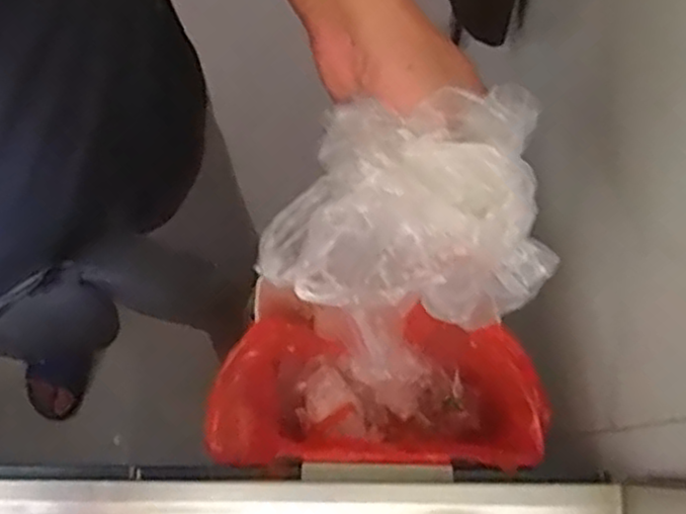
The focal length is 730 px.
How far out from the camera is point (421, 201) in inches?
15.96

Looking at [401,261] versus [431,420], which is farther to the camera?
[431,420]

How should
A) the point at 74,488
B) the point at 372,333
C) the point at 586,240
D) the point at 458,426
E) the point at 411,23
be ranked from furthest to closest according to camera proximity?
1. the point at 458,426
2. the point at 586,240
3. the point at 372,333
4. the point at 74,488
5. the point at 411,23

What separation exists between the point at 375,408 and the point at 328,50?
37.9 cm

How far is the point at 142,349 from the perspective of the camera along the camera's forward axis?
122.5cm

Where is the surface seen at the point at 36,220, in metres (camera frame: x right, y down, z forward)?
(-0.138, -0.017, 0.329)

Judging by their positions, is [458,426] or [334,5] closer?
[334,5]

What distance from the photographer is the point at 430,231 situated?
1.338 ft

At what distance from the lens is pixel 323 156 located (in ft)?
1.451

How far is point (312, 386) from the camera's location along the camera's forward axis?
2.204 ft

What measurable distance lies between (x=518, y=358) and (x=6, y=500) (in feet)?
1.265

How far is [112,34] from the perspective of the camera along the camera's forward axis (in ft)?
0.921

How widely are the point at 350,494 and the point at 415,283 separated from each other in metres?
0.158

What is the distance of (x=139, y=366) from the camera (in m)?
1.229

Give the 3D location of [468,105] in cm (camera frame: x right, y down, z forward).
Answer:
(6.3, -7.5, 36.2)

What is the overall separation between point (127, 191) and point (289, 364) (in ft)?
1.200

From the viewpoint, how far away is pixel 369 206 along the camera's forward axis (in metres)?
0.421

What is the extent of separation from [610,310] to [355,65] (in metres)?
0.311

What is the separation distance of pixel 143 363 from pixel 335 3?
0.948m

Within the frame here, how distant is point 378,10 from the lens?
390mm

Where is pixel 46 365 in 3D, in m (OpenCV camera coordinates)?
(-0.507, 0.186, 1.243)

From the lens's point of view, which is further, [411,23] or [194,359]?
[194,359]

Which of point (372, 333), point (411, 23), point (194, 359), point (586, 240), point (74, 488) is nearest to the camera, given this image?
point (411, 23)
